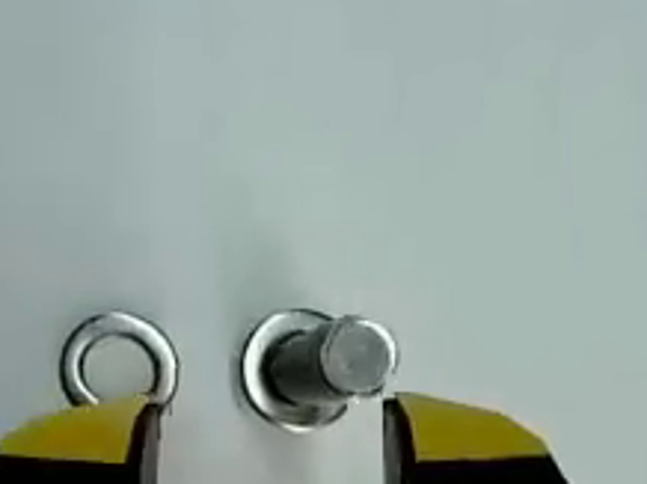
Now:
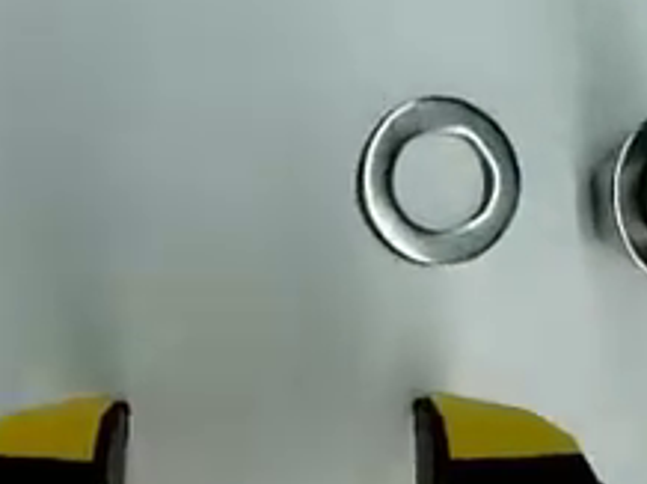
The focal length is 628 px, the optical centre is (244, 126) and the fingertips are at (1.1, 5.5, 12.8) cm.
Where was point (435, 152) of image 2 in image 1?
[113, 350]
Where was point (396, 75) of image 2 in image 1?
[85, 296]
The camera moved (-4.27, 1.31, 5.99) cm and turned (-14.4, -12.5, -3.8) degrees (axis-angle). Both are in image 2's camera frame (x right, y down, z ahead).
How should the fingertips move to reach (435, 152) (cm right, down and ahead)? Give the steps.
In image 1: (113, 350)
Lens distortion: too large to triangulate
Estimated depth ≈ 13.2 cm
Right of the camera = (x - centre x) × depth / focal length = (435 - 244) × 13.2 / 628 = 4.0 cm
Down from the camera = (y - centre y) × depth / focal length = (152 - 126) × 13.2 / 628 = 0.5 cm
Offset = (right, down, depth) - fingertips = (4.0, 0.5, 13.2) - (1.1, 5.5, 12.8) = (2.9, -5.0, 0.4) cm
Is that point where the fingertips would close? no
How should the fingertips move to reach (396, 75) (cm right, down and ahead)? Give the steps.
In image 1: (85, 296)
Lens distortion: too large to triangulate
Estimated depth ≈ 13.5 cm
Right of the camera = (x - centre x) × depth / focal length = (396 - 244) × 13.5 / 628 = 3.3 cm
Down from the camera = (y - centre y) × depth / focal length = (75 - 126) × 13.5 / 628 = -1.1 cm
Offset = (right, down, depth) - fingertips = (3.3, -1.1, 13.5) - (1.1, 5.5, 12.8) = (2.2, -6.6, 0.7) cm
Is that point where the fingertips would close? no
